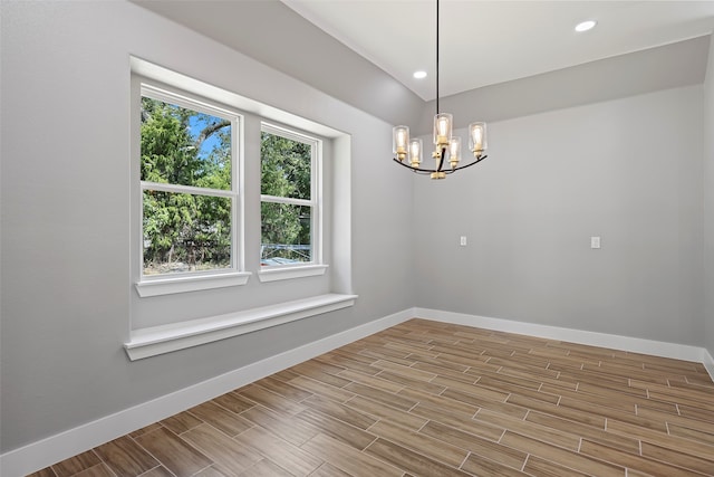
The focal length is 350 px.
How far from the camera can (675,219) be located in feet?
11.7

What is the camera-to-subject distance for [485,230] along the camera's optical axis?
15.4 ft

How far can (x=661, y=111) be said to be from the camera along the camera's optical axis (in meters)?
3.62

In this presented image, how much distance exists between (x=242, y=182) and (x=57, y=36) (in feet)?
5.08

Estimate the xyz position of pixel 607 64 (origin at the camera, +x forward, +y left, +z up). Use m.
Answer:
(3.59, -2.54, 1.77)

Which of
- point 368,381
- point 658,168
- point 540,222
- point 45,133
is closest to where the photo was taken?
point 45,133

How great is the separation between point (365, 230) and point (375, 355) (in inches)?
58.4

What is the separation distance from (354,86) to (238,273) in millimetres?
2296

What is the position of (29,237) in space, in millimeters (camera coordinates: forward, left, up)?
(1837, 1700, 6)

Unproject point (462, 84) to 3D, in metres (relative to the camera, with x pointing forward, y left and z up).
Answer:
(4.22, -1.26, 1.84)

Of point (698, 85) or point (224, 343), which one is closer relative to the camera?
point (224, 343)

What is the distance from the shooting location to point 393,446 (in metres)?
2.08

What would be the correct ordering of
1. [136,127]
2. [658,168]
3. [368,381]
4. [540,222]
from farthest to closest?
[540,222], [658,168], [368,381], [136,127]

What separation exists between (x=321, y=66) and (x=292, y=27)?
1.68ft

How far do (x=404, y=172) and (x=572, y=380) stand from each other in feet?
10.5

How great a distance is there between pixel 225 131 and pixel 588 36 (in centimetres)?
339

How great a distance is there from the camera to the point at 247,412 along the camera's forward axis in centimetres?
246

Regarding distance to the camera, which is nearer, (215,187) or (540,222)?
(215,187)

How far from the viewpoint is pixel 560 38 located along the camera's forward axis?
3.25 metres

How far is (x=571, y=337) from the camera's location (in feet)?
13.5

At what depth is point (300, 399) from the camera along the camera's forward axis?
2662mm

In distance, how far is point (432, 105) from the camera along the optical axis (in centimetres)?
481

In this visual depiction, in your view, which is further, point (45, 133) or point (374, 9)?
point (374, 9)
